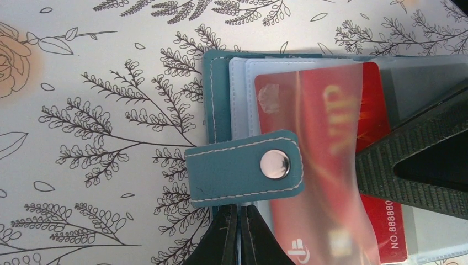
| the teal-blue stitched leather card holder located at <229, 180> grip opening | 20 mm. |
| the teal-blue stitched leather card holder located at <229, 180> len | 38 mm. |
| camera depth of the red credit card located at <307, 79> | 101 mm. |
